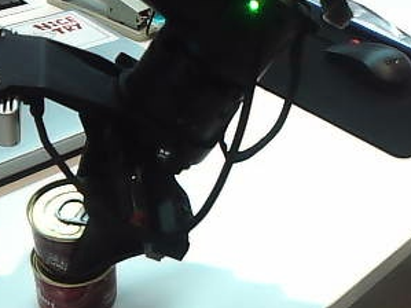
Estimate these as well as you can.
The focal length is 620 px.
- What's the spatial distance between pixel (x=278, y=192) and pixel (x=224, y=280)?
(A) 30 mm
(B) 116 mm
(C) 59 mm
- (B)
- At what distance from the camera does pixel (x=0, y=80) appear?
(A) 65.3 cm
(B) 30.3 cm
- (B)
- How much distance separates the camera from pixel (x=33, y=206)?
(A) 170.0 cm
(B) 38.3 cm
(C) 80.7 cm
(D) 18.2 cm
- (B)
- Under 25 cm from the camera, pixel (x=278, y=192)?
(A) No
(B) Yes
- (A)
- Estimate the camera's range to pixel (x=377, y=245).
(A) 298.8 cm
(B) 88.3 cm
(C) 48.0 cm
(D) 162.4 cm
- (C)
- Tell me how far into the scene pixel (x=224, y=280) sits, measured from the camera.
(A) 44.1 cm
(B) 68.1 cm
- (A)
